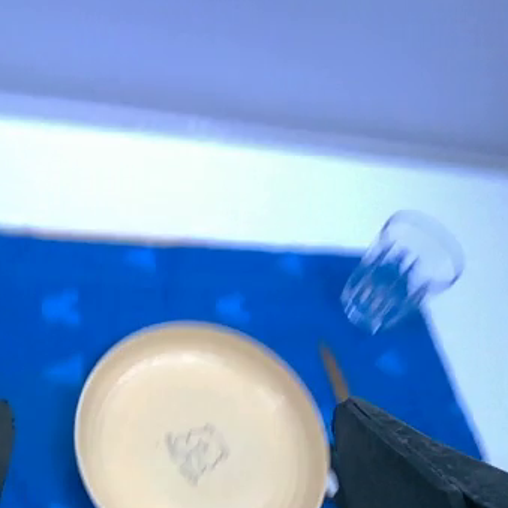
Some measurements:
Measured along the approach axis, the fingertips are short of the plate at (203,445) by 146 millimeters.
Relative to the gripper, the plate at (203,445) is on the right.
